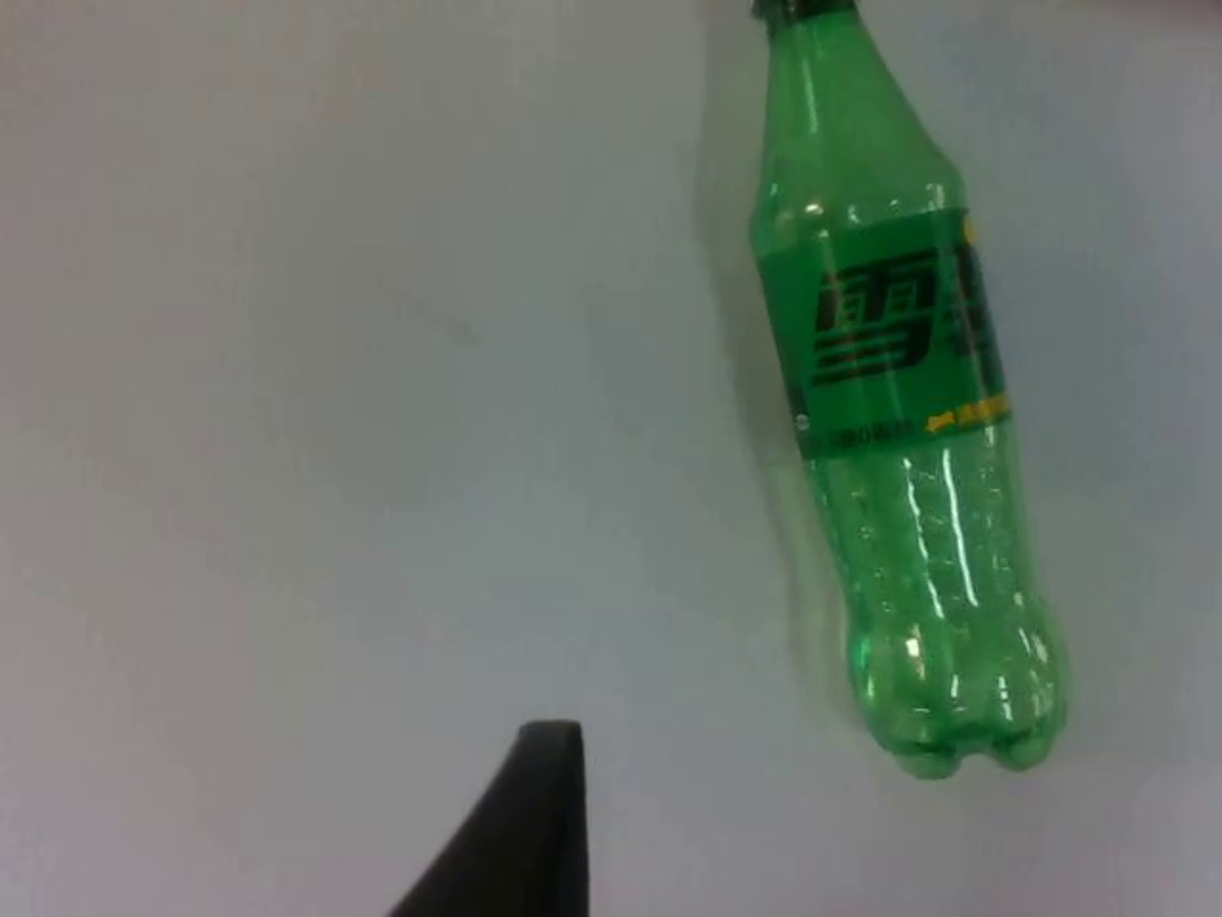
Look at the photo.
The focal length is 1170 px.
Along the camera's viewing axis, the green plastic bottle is 12.5 in out.
